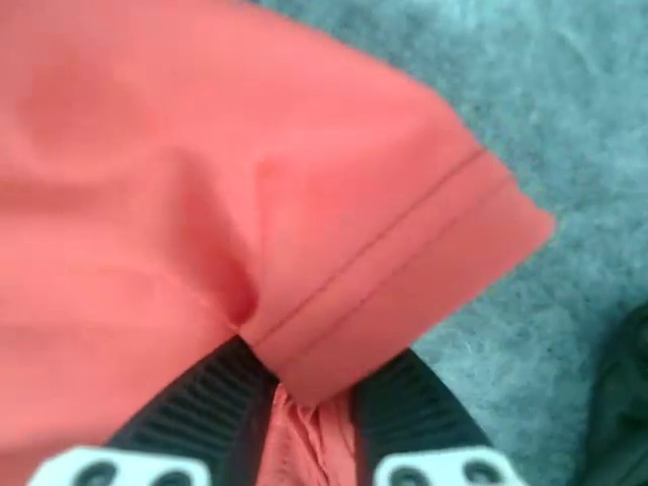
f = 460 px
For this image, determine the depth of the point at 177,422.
approx. 84 millimeters
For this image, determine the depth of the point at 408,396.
approx. 96 millimeters
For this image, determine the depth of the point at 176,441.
approx. 81 millimeters
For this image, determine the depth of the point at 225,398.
approx. 95 millimeters
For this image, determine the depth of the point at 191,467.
approx. 73 millimeters
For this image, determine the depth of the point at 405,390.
approx. 97 millimeters
